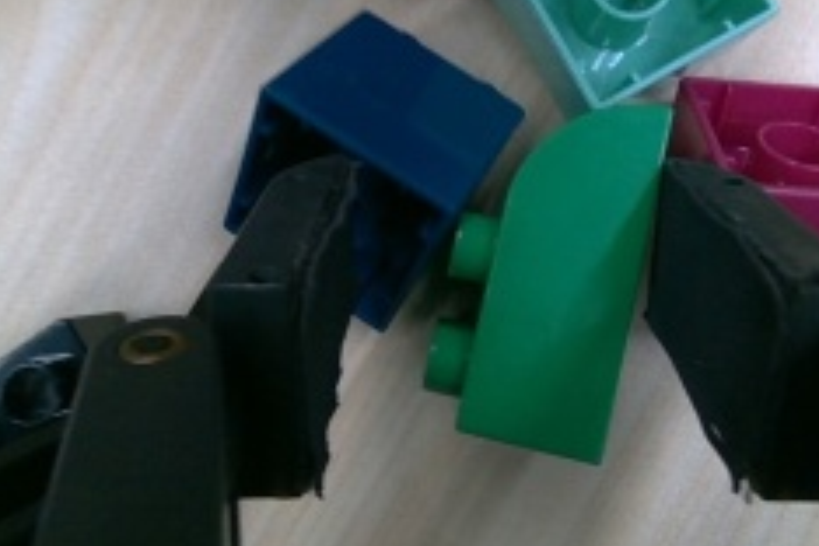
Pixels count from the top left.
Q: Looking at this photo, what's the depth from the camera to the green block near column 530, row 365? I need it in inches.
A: That's 3.6in.
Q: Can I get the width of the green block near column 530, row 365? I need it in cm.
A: Probably around 2.3cm.
